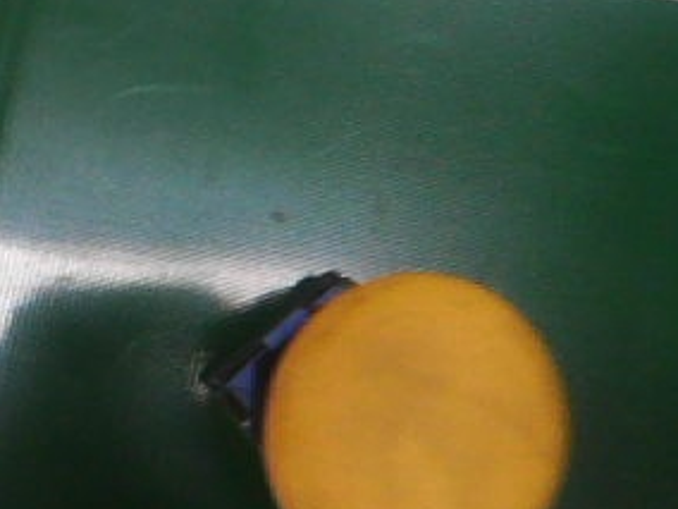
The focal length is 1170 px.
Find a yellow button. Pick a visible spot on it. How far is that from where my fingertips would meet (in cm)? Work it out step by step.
Where the fingertips would meet: at (301, 424), depth ≈ 11.6 cm
Yellow button: at (416, 431), depth ≈ 14.7 cm
Ahead = object depth - fingertip depth = 14.7 - 11.6 = 3.1 cm
Right of the fingertips ≈ 1.4 cm
Down from the fingertips ≈ 1.0 cm
Straight-line distance = √(ahead² + right² + down²) = √(3.1² + 1.4² + 1.0²) = 3.5 cm
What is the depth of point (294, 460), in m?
0.147
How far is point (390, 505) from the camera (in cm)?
14.5
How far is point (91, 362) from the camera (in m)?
0.208
